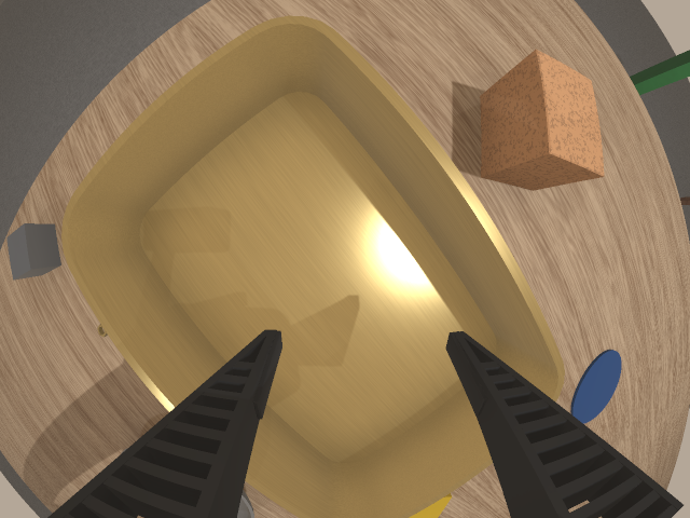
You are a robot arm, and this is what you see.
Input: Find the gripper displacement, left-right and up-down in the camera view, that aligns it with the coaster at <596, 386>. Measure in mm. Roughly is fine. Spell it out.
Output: Two hundred seventy-three millimetres to the right; one hundred forty-two millimetres down.
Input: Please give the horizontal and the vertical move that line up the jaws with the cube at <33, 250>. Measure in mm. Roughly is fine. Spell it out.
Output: Two hundred sixty millimetres to the left; twenty-five millimetres up.
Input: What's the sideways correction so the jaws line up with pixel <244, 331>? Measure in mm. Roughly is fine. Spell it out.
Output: Seventy-six millimetres to the left.
